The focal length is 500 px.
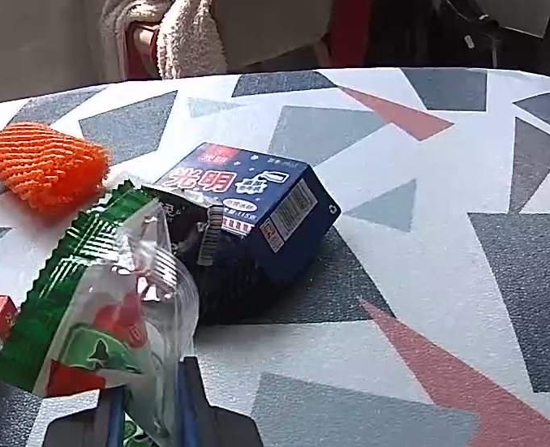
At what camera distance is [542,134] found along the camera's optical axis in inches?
16.18

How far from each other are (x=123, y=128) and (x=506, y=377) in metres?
0.398

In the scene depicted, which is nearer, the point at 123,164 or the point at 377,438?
the point at 377,438

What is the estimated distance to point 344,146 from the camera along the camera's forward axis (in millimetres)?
406

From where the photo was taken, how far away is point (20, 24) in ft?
3.571

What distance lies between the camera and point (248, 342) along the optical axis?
25.5 centimetres

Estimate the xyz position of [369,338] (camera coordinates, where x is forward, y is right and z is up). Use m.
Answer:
(0.253, 0.051, -0.058)

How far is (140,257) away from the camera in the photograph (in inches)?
4.50

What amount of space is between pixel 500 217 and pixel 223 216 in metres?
0.195

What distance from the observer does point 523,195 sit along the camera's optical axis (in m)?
0.341

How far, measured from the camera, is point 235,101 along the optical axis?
19.52 inches

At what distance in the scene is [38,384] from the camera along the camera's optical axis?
0.095 metres

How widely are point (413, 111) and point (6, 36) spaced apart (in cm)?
108.5

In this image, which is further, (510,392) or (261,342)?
(261,342)

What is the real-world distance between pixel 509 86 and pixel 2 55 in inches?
45.81

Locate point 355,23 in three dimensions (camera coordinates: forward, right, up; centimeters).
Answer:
(97.2, 18.3, 40.7)

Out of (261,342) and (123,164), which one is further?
(123,164)

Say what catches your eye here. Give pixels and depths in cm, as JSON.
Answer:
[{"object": "table", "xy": [512, 238], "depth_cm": 30.6}, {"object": "green wrapper", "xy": [103, 302], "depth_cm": 10.2}]
